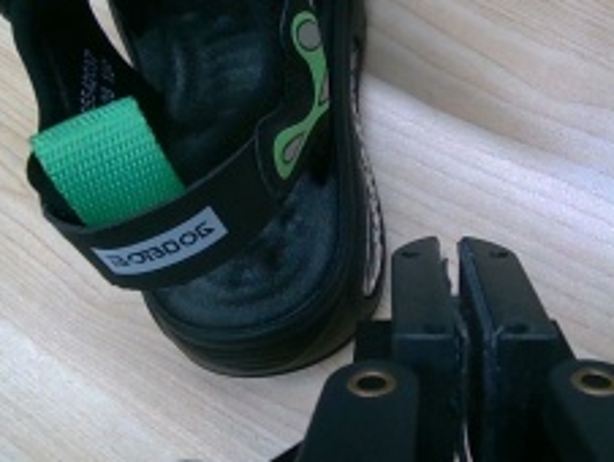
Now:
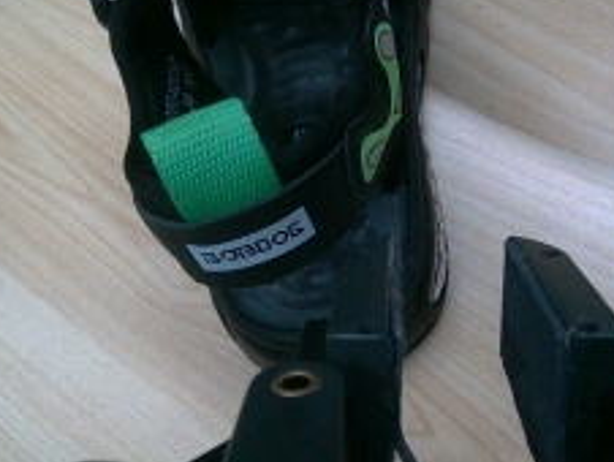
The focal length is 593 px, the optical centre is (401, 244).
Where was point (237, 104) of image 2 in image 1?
[131, 104]
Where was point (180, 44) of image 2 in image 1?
[98, 37]
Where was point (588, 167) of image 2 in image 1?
[527, 153]
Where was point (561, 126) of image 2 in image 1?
[500, 112]
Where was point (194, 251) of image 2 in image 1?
[100, 254]
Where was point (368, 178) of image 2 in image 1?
[284, 174]
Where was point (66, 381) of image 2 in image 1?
[3, 383]
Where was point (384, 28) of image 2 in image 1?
[305, 18]
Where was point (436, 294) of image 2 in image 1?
[370, 286]
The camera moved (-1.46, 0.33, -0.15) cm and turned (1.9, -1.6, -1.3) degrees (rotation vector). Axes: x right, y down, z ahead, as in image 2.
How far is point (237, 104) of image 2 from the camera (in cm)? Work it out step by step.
Match in image 1: (131, 104)
Lens distortion: small
With the camera's turn undone = (131, 104) rotated by (-1.9, 1.6, 1.3) degrees = (156, 120)
Shift in x = 156 - 237 = -81 px
Pixels from centre = 156 - 401 = -245 px
Depth = (focal length * move right - pixels from centre * move ahead) / shift = (593 * (-1.46) - (-245) * (-0.15)) / (-81) = (-865.78 - 36.75) / (-81) = -902.53 / (-81) = 11.1 cm
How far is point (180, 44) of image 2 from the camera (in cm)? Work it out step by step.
Match in image 1: (98, 37)
Lens distortion: small
With the camera's turn undone = (98, 37) rotated by (-1.9, 1.6, 1.3) degrees = (126, 55)
Shift in x = 126 - 180 = -54 px
Pixels from centre = 126 - 401 = -275 px
Depth = (focal length * move right - pixels from centre * move ahead) / shift = (593 * (-1.46) - (-275) * (-0.15)) / (-54) = (-865.78 - 41.25) / (-54) = -907.03 / (-54) = 16.8 cm
